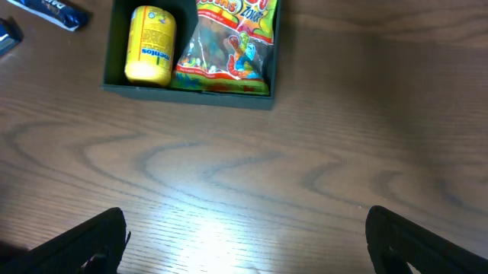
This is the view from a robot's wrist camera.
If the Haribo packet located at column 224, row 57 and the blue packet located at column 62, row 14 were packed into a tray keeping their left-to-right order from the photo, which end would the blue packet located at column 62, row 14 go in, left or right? Left
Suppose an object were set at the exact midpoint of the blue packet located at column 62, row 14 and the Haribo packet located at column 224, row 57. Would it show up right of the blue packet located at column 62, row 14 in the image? Yes
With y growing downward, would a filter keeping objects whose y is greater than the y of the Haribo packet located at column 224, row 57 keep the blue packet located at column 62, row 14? No
